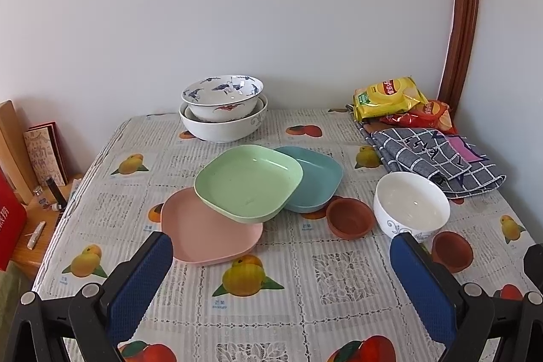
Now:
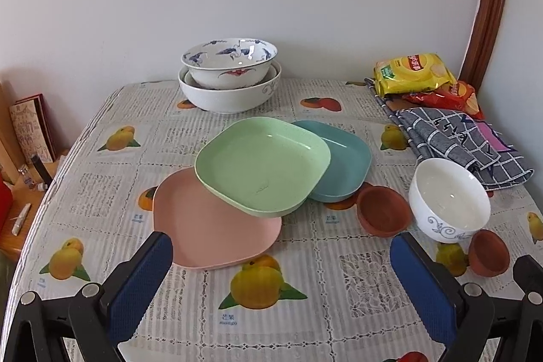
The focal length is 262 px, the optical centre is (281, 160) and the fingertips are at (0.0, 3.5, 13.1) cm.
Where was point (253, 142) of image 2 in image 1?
[241, 165]
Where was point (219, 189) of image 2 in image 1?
[214, 203]
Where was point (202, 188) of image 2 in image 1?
[201, 202]
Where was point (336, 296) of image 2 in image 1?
[309, 288]
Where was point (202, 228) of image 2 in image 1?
[200, 234]
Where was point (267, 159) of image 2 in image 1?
[252, 179]
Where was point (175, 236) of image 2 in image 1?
[178, 241]
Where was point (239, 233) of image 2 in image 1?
[229, 236]
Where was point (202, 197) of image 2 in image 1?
[200, 210]
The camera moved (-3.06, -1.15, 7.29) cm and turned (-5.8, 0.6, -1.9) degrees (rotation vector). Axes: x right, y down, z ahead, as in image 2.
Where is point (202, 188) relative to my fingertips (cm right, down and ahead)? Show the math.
Match in image 1: (201, 202)
Lens distortion: too large to triangulate
Estimated depth ≈ 31.9 cm
Right of the camera ≈ -10.0 cm
Down from the camera ≈ 3.5 cm
Offset = (right, down, depth) − fingertips = (-10.0, 3.5, 31.9) − (0.0, 3.5, 13.1) = (-10.0, 0.0, 18.8) cm
Is that point where the fingertips would close? no
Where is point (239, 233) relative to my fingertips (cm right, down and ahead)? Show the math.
Match in image 1: (229, 236)
Lens distortion: too large to triangulate
Estimated depth ≈ 28.3 cm
Right of the camera ≈ -4.8 cm
Down from the camera ≈ 8.1 cm
Offset = (right, down, depth) − fingertips = (-4.8, 8.1, 28.3) − (0.0, 3.5, 13.1) = (-4.8, 4.6, 15.2) cm
Is that point where the fingertips would close? no
